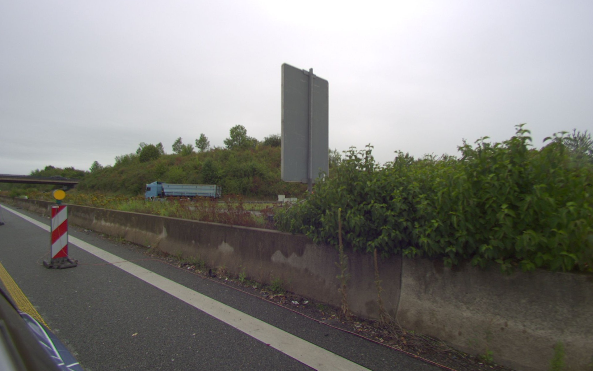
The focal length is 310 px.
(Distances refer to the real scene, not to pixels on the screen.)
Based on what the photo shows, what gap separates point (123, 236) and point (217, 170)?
191 feet

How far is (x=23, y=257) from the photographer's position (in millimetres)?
6911

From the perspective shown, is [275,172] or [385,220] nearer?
[385,220]

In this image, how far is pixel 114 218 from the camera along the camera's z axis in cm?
968

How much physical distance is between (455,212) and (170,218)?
621cm

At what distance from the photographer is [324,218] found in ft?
13.0

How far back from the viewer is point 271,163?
7200 centimetres

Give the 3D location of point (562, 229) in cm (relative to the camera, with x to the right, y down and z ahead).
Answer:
(217, 35, 246)

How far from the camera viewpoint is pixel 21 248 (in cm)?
798

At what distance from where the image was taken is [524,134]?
2711mm

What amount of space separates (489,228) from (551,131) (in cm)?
96

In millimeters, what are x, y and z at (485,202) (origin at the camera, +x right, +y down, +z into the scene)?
(1644, 145, 2609)

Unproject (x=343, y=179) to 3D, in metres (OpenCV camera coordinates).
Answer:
(0.69, -0.06, 4.14)

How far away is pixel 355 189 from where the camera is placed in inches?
156

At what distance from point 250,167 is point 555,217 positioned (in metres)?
66.2

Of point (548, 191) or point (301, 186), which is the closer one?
point (548, 191)

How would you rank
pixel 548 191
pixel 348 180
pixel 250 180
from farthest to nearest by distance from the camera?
pixel 250 180 → pixel 348 180 → pixel 548 191

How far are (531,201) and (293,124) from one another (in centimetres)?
361

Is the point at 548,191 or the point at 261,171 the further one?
the point at 261,171

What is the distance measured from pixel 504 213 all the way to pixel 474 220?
1.14 ft

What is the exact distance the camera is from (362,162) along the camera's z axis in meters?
3.87

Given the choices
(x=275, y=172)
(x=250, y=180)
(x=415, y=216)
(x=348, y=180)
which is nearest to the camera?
(x=415, y=216)

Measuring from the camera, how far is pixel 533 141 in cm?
252
